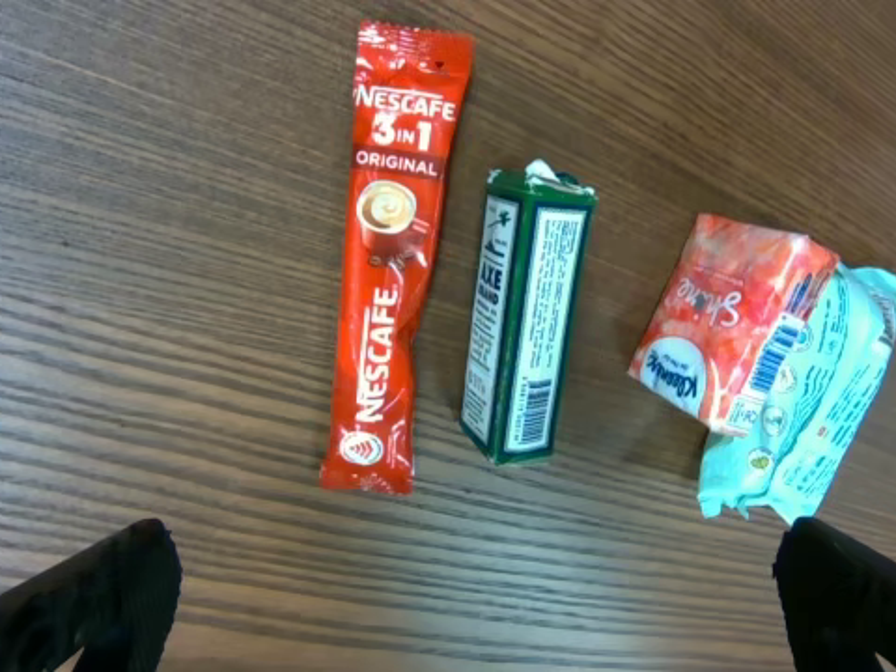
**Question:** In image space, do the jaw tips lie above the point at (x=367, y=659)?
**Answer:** Yes.

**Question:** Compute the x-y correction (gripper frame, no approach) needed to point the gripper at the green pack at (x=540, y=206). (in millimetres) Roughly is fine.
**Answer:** 18 mm right, 28 mm up.

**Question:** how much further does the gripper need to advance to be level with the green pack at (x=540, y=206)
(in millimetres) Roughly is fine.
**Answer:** 109 mm.

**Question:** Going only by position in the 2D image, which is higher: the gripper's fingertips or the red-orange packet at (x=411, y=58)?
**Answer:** The red-orange packet at (x=411, y=58).

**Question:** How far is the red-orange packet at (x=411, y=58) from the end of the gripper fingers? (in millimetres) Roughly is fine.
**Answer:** 143 mm.

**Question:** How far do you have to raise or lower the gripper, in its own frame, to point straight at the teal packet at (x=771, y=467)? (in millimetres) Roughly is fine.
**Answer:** 94 mm down.

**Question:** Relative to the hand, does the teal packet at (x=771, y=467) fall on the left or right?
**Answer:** Right.

